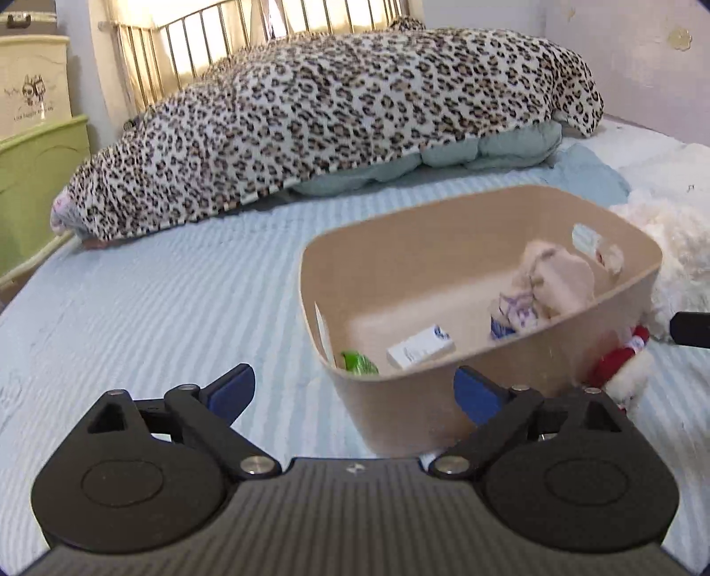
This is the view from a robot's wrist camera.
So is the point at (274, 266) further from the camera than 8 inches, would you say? yes
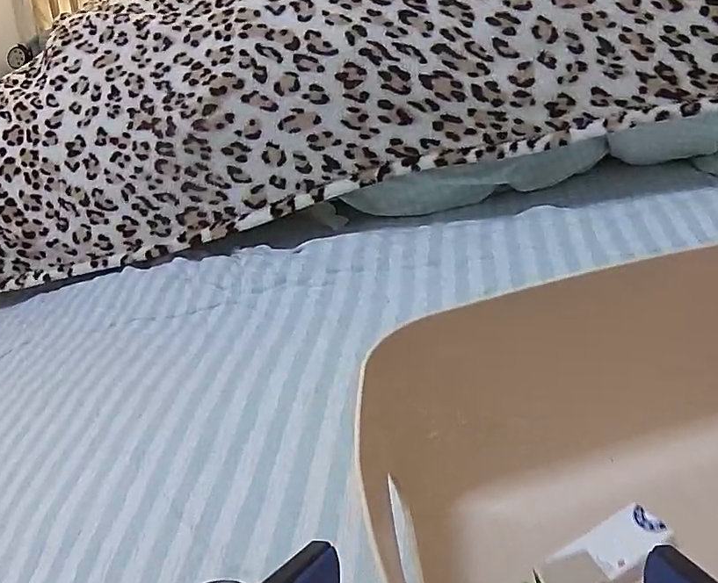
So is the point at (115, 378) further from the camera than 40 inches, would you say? no
